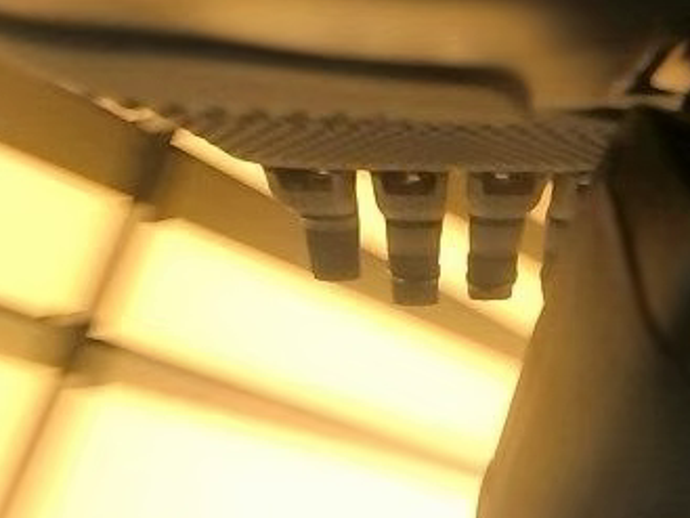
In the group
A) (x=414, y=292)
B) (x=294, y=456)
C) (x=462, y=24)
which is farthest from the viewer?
(x=294, y=456)

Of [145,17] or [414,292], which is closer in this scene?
[145,17]

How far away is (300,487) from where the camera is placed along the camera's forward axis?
54.7 centimetres

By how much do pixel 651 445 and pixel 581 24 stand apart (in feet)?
0.125

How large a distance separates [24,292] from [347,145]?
1.436ft

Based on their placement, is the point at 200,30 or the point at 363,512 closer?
the point at 200,30

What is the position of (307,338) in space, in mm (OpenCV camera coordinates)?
(-31, 70, 562)

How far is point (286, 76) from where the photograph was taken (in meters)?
0.066

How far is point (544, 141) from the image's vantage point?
78mm

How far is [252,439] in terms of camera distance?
535mm

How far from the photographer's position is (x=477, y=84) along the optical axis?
0.204 ft

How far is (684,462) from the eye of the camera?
0.053m

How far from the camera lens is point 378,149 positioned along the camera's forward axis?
0.091m

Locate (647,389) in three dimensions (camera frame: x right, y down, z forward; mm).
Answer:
(27, 12, 54)

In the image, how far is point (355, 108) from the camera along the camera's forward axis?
0.233ft

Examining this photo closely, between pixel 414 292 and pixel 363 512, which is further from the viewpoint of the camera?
pixel 363 512

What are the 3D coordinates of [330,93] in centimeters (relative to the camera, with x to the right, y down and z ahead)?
(-0.1, -1.6, 6.8)

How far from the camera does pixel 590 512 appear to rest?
0.062m

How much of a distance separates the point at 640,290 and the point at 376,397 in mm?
544

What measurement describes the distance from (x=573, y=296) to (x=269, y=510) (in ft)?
1.695

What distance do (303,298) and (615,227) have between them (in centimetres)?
51.2

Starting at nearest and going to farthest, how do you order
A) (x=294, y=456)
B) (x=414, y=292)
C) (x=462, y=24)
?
(x=462, y=24)
(x=414, y=292)
(x=294, y=456)

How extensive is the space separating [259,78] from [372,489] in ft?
1.841
